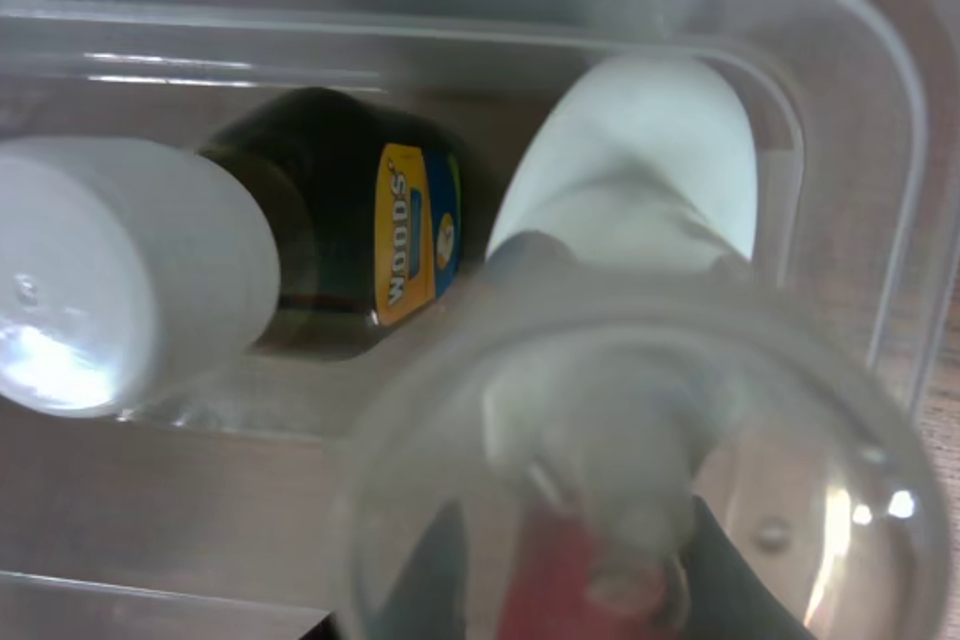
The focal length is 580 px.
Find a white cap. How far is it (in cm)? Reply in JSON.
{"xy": [132, 265], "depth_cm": 5.7}
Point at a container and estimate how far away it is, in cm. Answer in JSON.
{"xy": [164, 514], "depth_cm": 21.4}
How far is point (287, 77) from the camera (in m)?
0.164
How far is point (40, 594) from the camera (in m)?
0.232
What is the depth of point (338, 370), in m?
0.189
